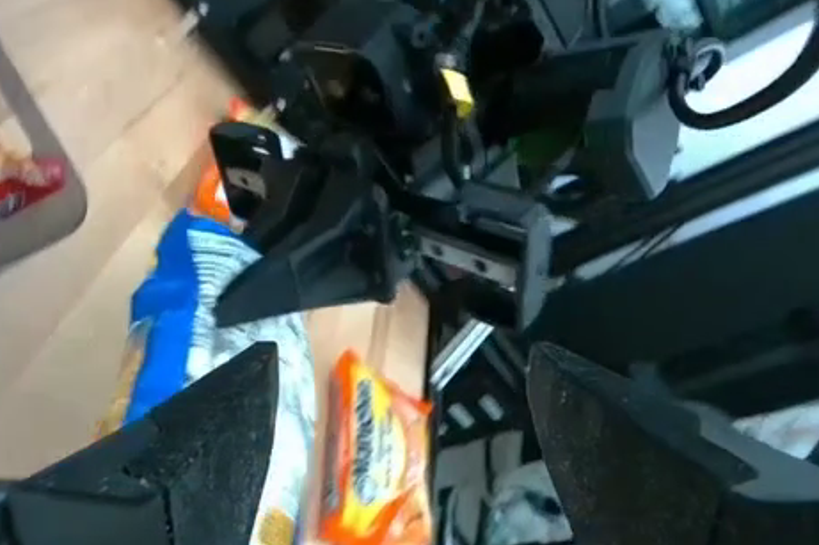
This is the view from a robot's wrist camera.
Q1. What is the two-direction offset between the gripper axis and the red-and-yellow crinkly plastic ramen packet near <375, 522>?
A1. Right by 0.008 metres, down by 0.256 metres.

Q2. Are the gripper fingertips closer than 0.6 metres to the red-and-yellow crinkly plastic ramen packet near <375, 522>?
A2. Yes.

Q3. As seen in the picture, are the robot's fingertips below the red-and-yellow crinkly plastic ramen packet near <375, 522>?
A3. No.

